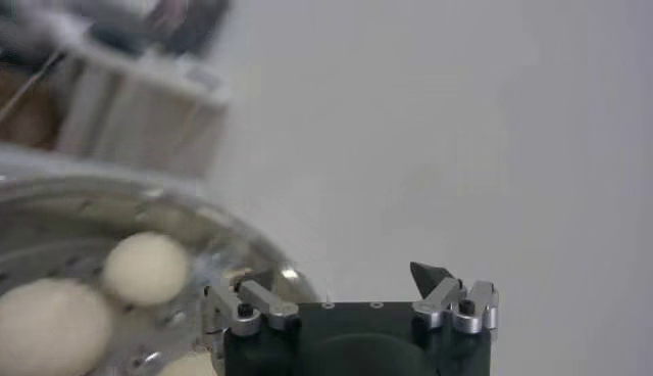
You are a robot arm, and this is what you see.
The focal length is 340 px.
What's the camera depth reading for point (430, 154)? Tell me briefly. About 0.53m from the camera.
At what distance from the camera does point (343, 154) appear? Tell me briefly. About 0.63m.
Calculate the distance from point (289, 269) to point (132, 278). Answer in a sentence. It comes to 0.15m.
